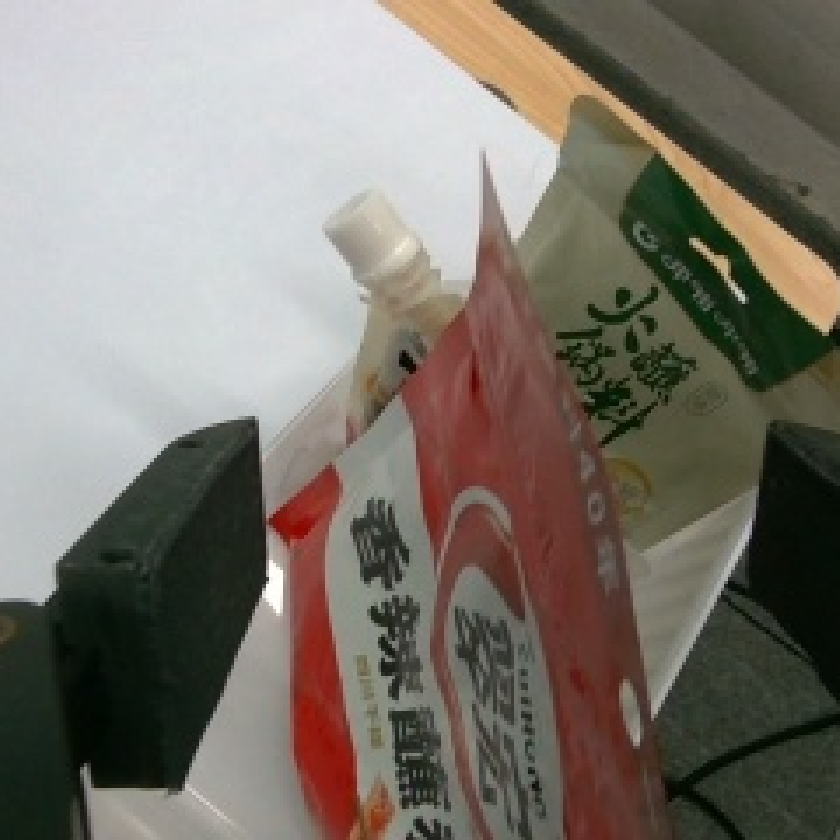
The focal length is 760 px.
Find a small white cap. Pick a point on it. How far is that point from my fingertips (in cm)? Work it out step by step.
Where the fingertips would meet: pixel (502, 477), depth ≈ 11.2 cm
Small white cap: pixel (376, 239), depth ≈ 17.7 cm
Forward = object depth − fingertip depth = 17.7 − 11.2 = 6.5 cm
Right of the fingertips ≈ -2.4 cm
Down from the fingertips ≈ -5.1 cm
Total distance = √(forward² + right² + down²) = √(6.5² + (-2.4)² + (-5.1)²) = 8.6 cm
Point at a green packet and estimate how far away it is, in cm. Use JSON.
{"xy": [694, 358], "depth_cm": 25.2}
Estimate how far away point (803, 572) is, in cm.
9.0
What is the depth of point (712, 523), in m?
0.28
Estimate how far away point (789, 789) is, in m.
1.00
